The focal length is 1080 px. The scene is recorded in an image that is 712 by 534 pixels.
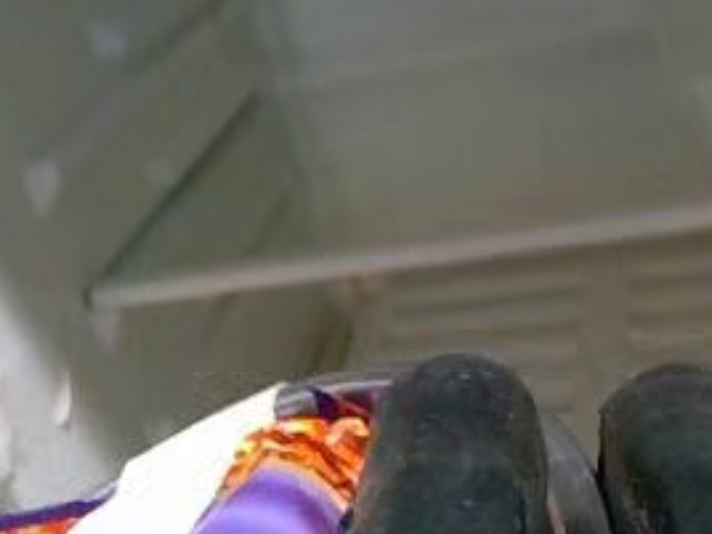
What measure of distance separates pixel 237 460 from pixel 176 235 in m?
0.37

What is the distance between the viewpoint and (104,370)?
44.7 cm

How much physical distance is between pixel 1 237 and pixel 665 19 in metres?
0.36

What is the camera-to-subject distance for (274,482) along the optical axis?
0.14 m

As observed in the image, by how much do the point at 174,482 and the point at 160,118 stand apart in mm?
386

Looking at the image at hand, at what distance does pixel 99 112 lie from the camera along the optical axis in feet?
1.55

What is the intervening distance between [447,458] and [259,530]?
0.194ft

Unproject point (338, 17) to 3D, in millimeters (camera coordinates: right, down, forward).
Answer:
(-8, -141, 631)

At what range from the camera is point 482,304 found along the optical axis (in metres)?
0.65

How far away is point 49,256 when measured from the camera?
0.42m

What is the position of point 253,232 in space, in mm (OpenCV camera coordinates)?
(-53, -17, 587)

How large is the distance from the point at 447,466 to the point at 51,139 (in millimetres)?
389

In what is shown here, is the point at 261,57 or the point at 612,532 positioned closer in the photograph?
the point at 612,532

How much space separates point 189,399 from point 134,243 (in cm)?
7.8

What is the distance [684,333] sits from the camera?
22.40 inches

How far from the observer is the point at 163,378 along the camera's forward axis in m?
0.48

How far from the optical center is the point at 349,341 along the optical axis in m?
0.66

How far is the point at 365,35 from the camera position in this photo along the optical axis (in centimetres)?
63.2

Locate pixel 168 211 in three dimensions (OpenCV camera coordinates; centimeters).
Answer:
(-8.4, -2.4, 51.0)
